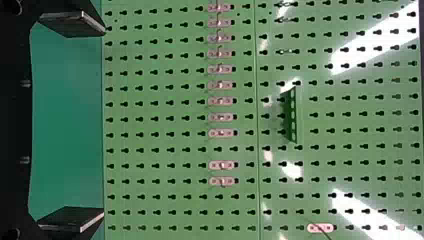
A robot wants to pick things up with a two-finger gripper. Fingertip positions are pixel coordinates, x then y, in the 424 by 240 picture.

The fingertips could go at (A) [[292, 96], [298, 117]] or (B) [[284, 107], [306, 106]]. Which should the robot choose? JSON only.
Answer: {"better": "B", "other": "too_narrow"}

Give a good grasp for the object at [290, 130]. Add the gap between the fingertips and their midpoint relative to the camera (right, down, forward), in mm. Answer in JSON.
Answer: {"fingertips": [[286, 114], [305, 115]], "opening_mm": 56, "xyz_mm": [238, -20, 619]}

